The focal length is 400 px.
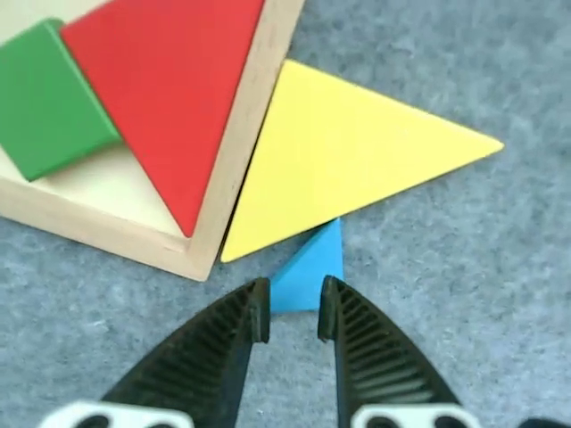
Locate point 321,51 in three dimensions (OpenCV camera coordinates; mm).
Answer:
(7, -47, 116)

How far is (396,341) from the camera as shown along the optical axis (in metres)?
0.095

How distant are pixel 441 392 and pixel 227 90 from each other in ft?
0.298

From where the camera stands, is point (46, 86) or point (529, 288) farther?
point (529, 288)

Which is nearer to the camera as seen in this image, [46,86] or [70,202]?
[46,86]

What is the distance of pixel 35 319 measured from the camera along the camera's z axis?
0.157m

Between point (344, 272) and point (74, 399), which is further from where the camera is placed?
point (74, 399)

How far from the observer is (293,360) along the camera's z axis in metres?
0.161

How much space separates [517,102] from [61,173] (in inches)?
5.68

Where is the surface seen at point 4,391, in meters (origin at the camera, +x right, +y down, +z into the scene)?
(-0.126, 0.077, 0.173)

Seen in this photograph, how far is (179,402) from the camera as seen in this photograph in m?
0.077

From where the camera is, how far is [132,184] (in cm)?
13.3

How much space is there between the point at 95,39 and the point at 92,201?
0.053 metres

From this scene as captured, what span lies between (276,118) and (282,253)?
49 millimetres

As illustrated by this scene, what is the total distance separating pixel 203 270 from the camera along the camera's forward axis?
0.137 meters

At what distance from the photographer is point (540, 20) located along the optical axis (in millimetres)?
111

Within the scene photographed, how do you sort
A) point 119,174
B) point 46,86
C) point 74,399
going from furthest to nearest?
1. point 74,399
2. point 119,174
3. point 46,86

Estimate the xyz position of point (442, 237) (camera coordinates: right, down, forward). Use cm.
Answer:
(5.0, 0.8, 13.7)

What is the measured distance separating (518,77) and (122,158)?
4.83 inches

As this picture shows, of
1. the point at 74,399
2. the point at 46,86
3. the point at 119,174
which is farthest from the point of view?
the point at 74,399

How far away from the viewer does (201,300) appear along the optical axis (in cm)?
15.1

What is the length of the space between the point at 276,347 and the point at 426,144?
0.313ft

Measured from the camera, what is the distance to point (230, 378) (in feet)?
0.282
